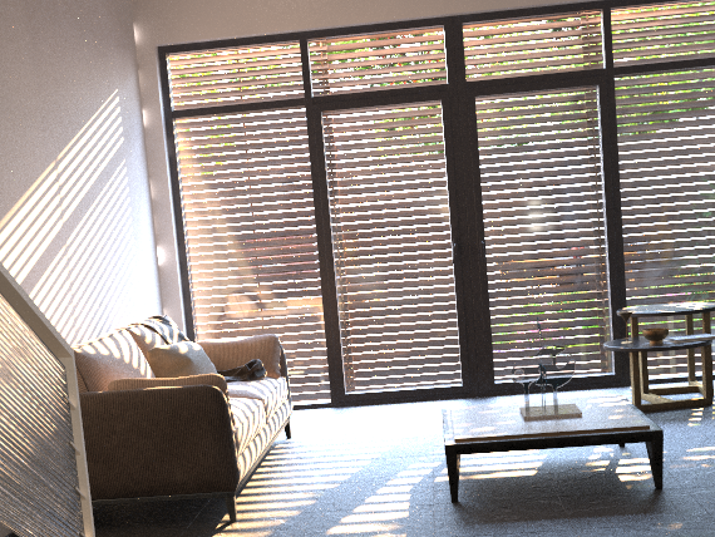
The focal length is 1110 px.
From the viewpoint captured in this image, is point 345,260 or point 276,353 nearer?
point 276,353

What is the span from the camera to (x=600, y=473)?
5.75 meters

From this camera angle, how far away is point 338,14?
337 inches

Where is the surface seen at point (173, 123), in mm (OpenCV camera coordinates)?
(-1436, -1124, 8790)

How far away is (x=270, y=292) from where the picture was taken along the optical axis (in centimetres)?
884

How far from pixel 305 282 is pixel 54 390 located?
548 cm

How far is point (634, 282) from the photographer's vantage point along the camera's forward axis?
8653mm

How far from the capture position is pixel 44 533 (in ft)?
10.3

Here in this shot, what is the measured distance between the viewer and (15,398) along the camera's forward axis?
10.0ft

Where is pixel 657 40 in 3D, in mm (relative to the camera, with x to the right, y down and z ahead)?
(2254, -1697, 8579)

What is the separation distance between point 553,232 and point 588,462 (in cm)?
296

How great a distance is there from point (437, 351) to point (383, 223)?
109 cm

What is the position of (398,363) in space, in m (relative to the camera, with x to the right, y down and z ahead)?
(0.32, 0.75, 8.79)

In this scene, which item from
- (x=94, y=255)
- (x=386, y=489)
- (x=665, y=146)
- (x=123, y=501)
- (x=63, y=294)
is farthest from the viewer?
(x=665, y=146)

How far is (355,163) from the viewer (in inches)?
345

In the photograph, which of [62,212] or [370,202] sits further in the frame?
[370,202]

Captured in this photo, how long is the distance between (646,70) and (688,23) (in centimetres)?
47

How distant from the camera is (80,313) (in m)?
6.68

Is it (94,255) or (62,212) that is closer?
(62,212)

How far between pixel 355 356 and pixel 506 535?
163 inches

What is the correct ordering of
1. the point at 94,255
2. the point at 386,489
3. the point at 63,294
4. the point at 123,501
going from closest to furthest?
the point at 123,501, the point at 386,489, the point at 63,294, the point at 94,255

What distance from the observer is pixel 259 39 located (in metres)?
8.70

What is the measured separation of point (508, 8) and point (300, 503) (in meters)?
4.48
